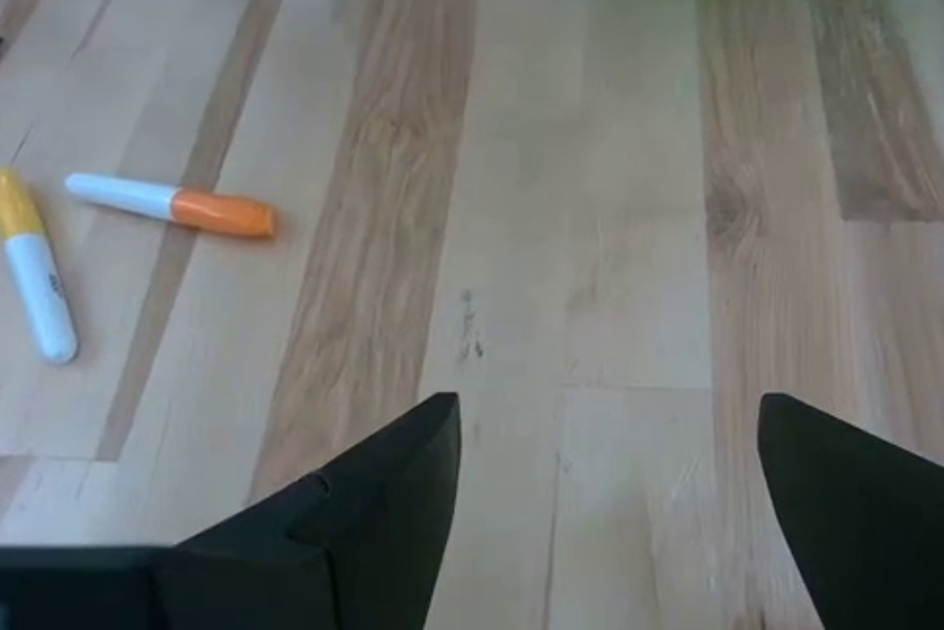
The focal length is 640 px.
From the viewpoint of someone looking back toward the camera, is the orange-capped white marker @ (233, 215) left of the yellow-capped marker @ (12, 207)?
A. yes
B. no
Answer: A. yes
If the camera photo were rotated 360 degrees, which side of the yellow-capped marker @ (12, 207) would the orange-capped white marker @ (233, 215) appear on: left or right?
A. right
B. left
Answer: A. right
